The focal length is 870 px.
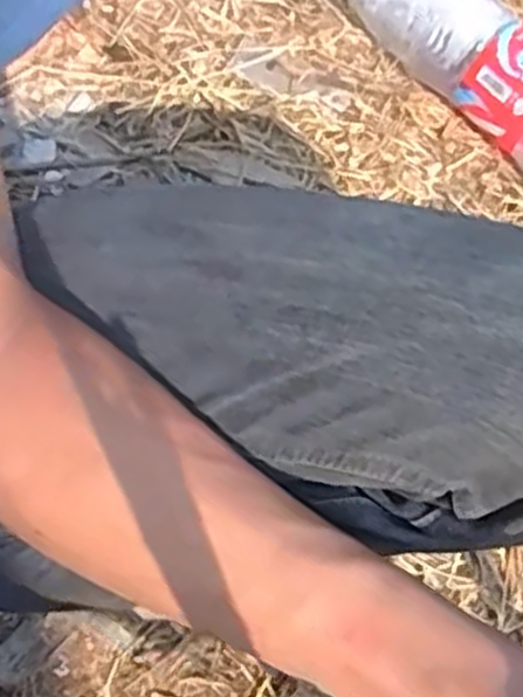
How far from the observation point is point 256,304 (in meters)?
0.334

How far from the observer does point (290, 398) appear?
32.1 centimetres

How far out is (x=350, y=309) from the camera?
1.038 ft

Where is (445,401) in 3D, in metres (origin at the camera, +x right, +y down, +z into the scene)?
(0.063, 0.019, 0.292)

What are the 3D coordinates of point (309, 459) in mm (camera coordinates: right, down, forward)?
(18, 42, 321)

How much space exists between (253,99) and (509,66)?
0.207 meters

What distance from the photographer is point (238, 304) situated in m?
0.338

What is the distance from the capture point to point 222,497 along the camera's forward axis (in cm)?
29.9

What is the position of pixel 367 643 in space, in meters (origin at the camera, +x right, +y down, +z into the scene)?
(0.035, 0.096, 0.273)

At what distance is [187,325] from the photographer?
346 millimetres

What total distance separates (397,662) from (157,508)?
96 millimetres

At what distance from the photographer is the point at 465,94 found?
2.393 feet

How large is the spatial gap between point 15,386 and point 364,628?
0.495 ft

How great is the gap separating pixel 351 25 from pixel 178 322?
1.728 feet

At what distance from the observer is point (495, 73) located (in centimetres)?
71.0

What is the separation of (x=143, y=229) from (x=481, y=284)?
14.9 centimetres

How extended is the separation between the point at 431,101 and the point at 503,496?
0.544 metres

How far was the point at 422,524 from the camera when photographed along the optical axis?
1.058ft
